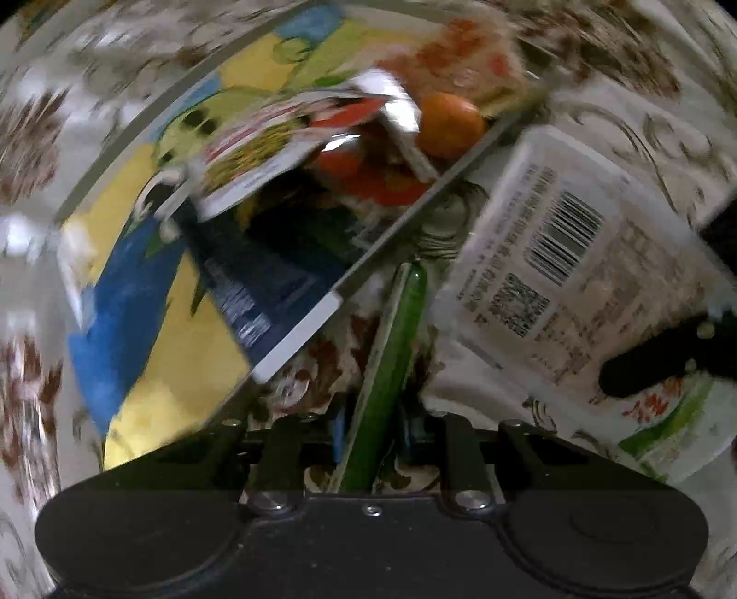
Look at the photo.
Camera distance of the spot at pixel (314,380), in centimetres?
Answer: 16.4 cm
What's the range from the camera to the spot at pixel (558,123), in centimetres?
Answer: 17.3 cm
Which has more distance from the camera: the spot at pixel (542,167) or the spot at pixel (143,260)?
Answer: the spot at pixel (143,260)
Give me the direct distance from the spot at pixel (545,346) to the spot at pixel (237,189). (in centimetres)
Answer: 14.5 cm
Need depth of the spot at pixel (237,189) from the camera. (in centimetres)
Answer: 13.2 cm
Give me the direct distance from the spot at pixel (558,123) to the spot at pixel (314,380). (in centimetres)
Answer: 21.7 cm
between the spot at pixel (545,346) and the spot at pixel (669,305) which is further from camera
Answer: the spot at pixel (545,346)
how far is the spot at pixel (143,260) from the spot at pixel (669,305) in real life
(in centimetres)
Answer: 29.7 cm
